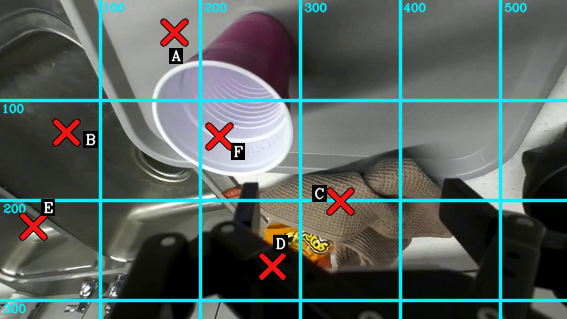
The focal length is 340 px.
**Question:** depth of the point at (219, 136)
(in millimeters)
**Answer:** approx. 265 millimetres

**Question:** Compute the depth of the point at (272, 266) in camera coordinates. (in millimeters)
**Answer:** approx. 88 millimetres

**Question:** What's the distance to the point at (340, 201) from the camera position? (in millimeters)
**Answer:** approx. 352 millimetres

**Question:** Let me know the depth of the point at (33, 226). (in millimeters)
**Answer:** approx. 848 millimetres

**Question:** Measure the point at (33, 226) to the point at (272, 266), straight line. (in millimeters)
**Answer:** approx. 989 millimetres

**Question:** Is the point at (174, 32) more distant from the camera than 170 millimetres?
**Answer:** yep

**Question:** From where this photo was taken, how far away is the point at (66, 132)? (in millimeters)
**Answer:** approx. 612 millimetres

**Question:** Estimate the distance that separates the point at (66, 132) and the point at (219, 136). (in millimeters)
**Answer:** approx. 487 millimetres

